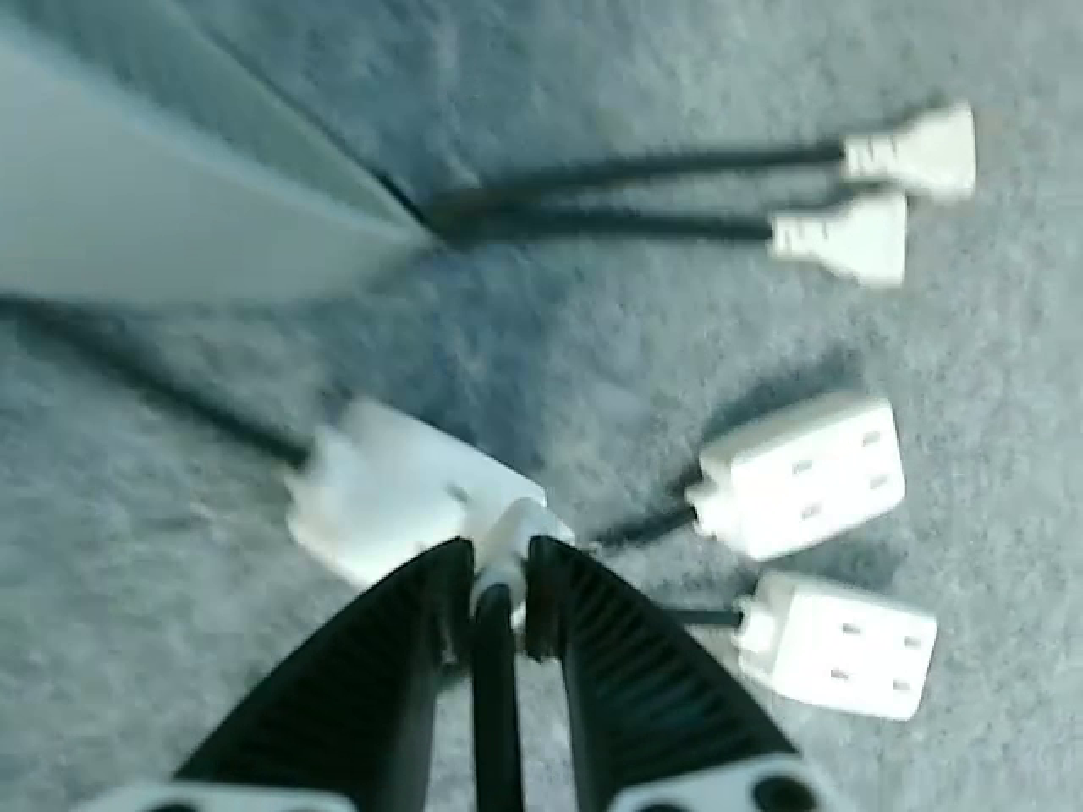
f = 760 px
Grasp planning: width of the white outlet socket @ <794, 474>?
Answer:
4 centimeters.
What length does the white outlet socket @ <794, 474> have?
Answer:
6 centimeters.
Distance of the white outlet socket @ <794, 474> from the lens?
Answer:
19 centimeters.
